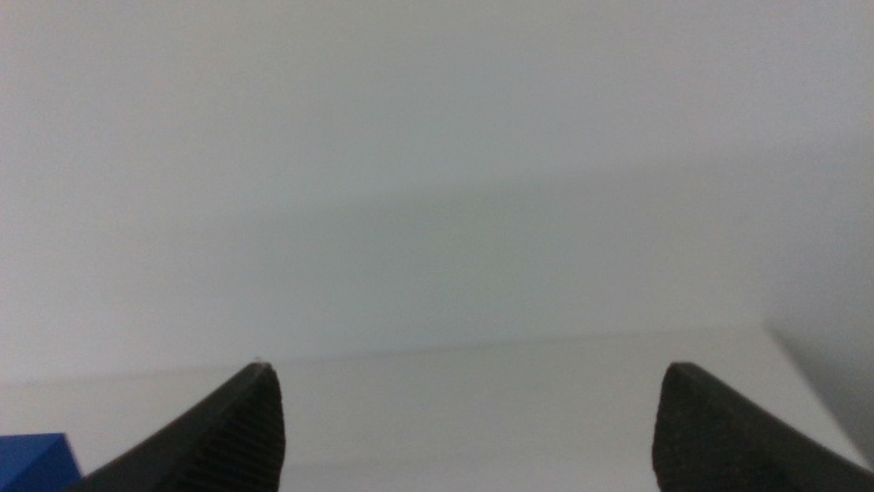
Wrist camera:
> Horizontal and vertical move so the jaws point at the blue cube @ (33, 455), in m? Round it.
left: 0.23 m, down: 0.15 m
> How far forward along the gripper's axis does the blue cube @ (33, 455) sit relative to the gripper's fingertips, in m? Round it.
around 0.18 m
